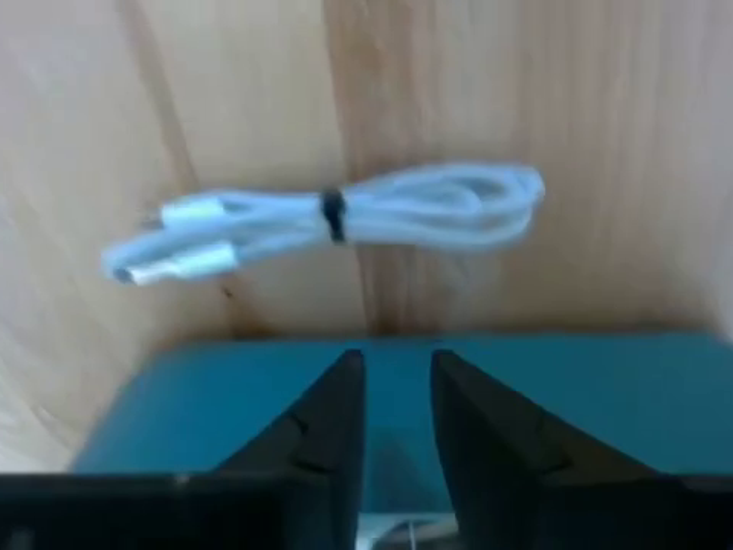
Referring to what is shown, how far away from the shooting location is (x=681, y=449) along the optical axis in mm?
124

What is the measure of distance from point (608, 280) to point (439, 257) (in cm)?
6.4

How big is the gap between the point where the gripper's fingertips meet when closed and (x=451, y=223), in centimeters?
5.9

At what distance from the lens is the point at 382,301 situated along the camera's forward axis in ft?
0.61

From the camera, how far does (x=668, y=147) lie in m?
0.15

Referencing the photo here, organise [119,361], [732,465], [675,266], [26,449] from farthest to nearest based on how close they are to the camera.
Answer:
[26,449], [119,361], [675,266], [732,465]

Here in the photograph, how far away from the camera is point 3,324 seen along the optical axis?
0.18 metres

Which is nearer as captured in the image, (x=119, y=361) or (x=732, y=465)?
(x=732, y=465)

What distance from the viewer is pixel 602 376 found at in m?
0.15

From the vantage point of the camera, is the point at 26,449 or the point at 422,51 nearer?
the point at 422,51

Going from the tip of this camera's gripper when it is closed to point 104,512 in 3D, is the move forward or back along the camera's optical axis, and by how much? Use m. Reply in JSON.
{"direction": "back", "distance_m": 0.075}

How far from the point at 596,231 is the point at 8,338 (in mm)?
224

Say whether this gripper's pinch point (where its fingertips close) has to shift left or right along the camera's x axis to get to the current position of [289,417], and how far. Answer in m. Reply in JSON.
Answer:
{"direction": "left", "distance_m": 0.018}

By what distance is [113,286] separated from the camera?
17.5 centimetres

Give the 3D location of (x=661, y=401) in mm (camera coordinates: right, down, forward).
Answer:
(84, 36, 142)

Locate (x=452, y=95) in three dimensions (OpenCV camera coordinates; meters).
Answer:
(0.024, -0.049, 0.137)

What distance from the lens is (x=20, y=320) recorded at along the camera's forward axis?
0.603 feet

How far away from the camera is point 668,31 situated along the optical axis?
129 millimetres

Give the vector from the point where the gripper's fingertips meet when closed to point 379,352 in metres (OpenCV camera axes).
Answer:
(-0.002, 0.006, 0.057)

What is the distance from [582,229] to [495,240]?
0.03 m

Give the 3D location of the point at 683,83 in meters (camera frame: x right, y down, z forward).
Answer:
(0.087, -0.052, 0.138)

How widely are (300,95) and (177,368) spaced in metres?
0.10

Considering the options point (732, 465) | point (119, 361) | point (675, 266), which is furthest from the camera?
point (119, 361)

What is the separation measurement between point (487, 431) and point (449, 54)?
9.9 centimetres

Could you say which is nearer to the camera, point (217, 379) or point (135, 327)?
point (217, 379)

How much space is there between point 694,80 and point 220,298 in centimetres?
16.2

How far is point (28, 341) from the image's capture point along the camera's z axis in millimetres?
191
